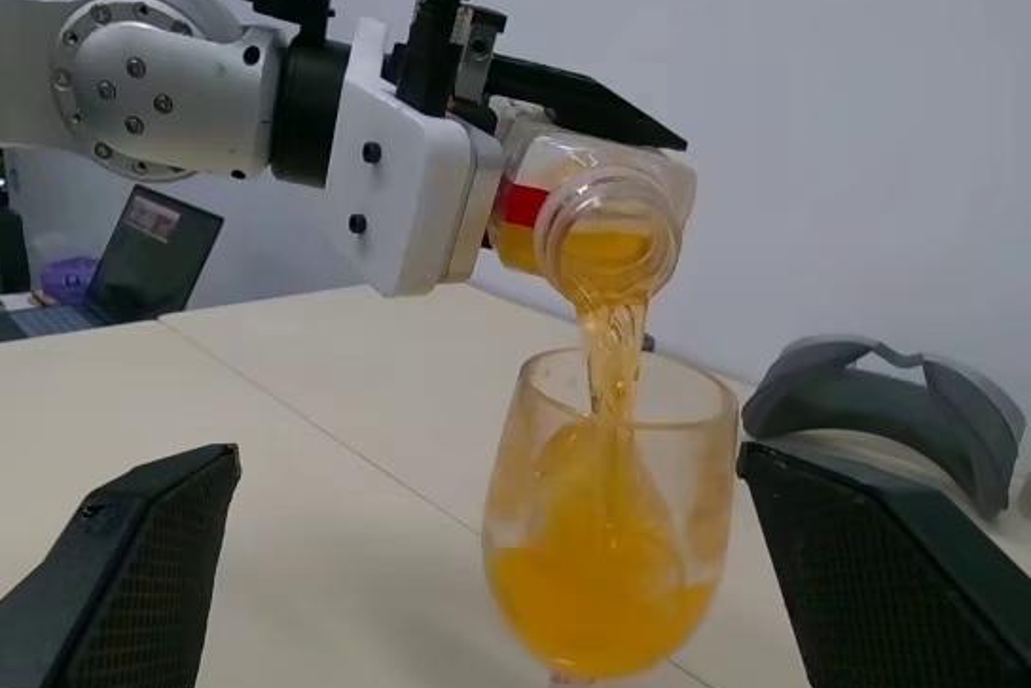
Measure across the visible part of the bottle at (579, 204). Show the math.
Physical size ≈ 4.0 cm
Edges: (551, 284), (602, 141)
Size in the image = √((602 − 551)² + (284 − 141)²) = 152 px
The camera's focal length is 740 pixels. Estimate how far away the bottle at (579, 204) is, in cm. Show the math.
Depth = focal length × physical size ÷ size in the image = 740 × 4.0 ÷ 152 = 19.5 cm
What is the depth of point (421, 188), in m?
0.18
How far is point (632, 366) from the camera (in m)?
0.21
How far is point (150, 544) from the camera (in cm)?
7.2
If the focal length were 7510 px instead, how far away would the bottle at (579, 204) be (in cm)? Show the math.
Depth = focal length × physical size ÷ size in the image = 7510 × 4.0 ÷ 152 = 197.6 cm
